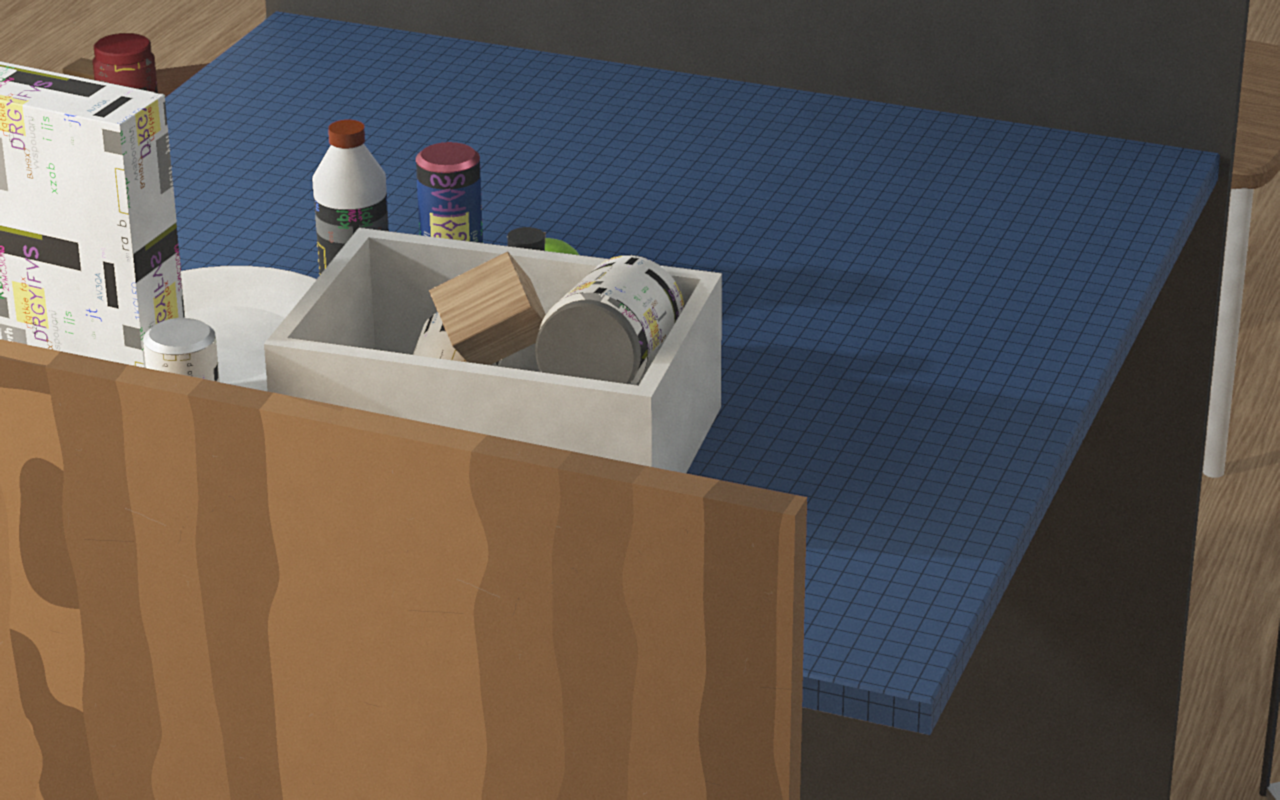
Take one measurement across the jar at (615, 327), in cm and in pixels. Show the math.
Actual size ~ 8.1 cm
Edges: (563, 297), (657, 352)
Size in pixels = sqrt((657 - 563)**2 + (352 - 297)**2) = 109 px
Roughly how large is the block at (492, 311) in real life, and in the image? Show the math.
Actual size ~ 7.3 cm
Edges: (447, 333), (535, 290)
Size in pixels = sqrt((535 - 447)**2 + (333 - 290)**2) = 98 px
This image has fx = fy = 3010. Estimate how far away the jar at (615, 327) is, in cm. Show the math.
Depth = focal length * actual size / size in pixels = 3010 * 8.1 / 109 = 223.7 cm
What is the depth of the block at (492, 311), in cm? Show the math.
Depth = focal length * actual size / size in pixels = 3010 * 7.3 / 98 = 224.2 cm
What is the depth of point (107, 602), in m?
1.818
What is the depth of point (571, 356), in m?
2.225
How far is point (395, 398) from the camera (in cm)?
223.4
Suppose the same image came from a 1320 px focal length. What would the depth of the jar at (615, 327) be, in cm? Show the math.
Depth = focal length * actual size / size in pixels = 1320 * 8.1 / 109 = 98.1 cm
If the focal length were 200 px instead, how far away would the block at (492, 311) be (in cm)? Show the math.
Depth = focal length * actual size / size in pixels = 200 * 7.3 / 98 = 14.9 cm
